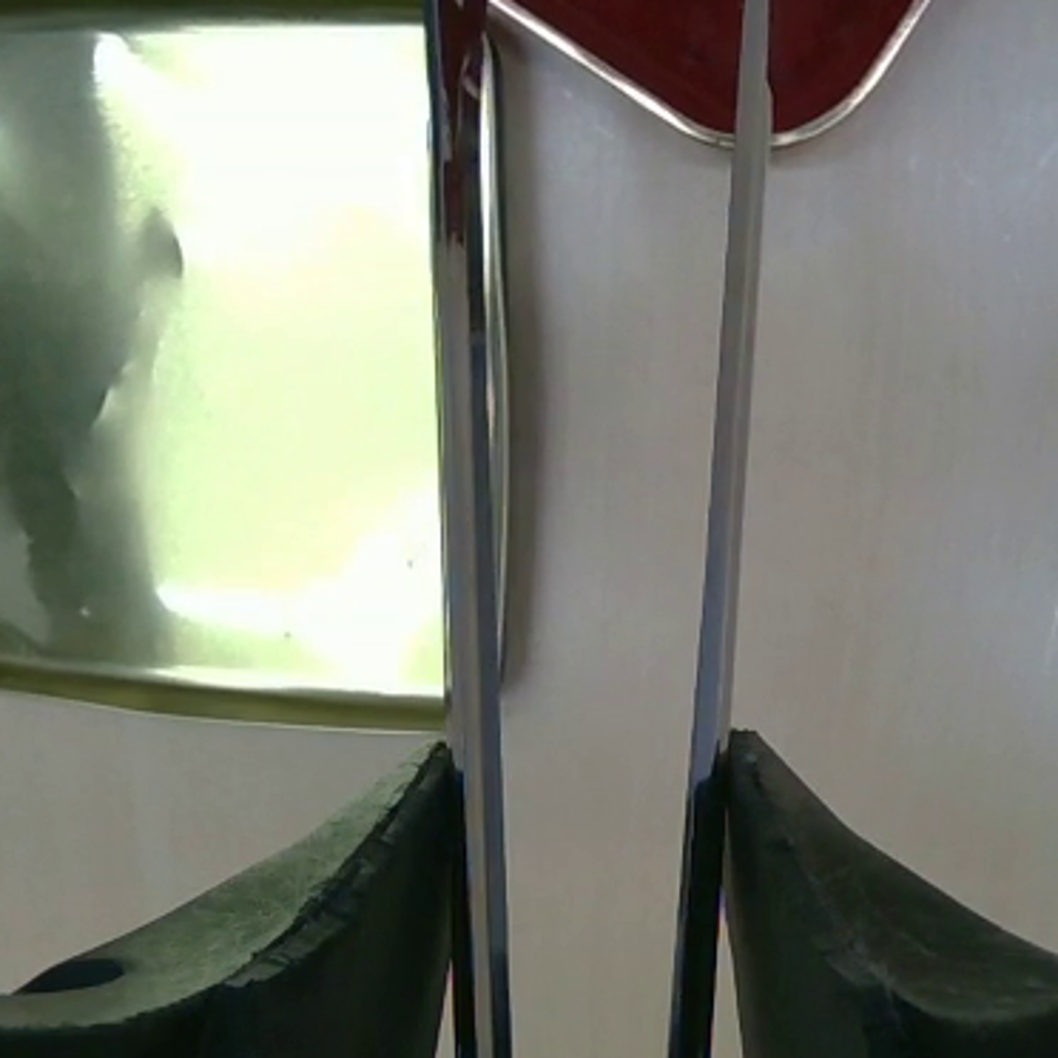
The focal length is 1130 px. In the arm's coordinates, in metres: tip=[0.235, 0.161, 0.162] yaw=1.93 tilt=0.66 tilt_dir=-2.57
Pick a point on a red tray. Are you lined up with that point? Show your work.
Red tray: pixel (641, 1)
Spot straight below the gripper: (700, 573)
Error right in the image ≈ -0.012 m
Error up in the image ≈ 0.128 m
Image right, in the arm's axes = (cos(yaw), sin(yaw)) = (cos(1.93), sin(1.93)) = (-0.352, 0.936)
Image up, in the arm's axes = (-sin(yaw), cos(yaw)) = (-0.936, -0.352)
Move = error right × image right + error up × image up = -0.012 × (-0.352, 0.936) + 0.128 × (-0.936, -0.352) = (-0.116, -0.056) m
New position = tip + move = (0.235, 0.161) + (-0.116, -0.056) = (0.119, 0.105) m
Distance to move = √((-0.116)² + (-0.056)²) = 0.129 m
Lined up (within 0.02 m)? 0.129 ≥ 0.02, so no
